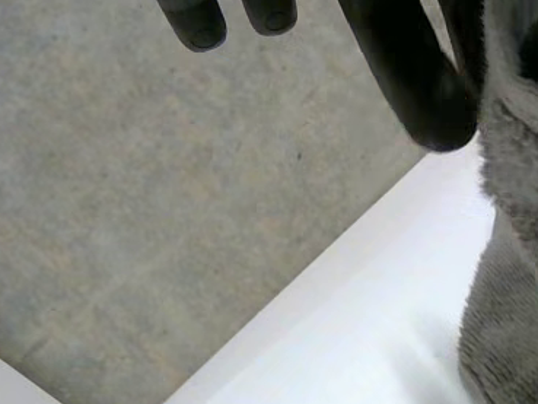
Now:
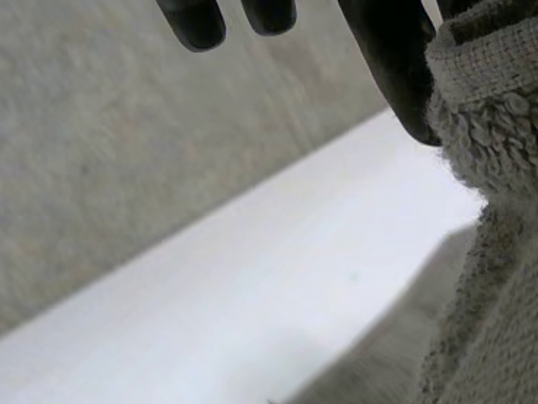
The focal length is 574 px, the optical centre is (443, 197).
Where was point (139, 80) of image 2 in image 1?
[324, 70]
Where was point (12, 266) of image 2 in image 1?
[265, 243]
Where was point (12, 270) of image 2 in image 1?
[266, 247]
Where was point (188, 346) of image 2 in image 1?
[408, 273]
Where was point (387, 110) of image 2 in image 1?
out of view
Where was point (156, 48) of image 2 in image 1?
[332, 39]
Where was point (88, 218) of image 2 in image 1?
[310, 195]
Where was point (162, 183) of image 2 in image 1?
[361, 155]
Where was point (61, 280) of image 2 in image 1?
[302, 250]
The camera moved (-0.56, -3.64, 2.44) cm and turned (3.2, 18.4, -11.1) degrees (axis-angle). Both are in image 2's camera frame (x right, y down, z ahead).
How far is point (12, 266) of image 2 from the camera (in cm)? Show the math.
Same point in image 1: (265, 243)
Lens distortion: too large to triangulate
Estimated depth ≈ 52.6 cm
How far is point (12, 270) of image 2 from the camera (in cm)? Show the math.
Same point in image 1: (266, 247)
Lens distortion: too large to triangulate
Estimated depth ≈ 52.7 cm
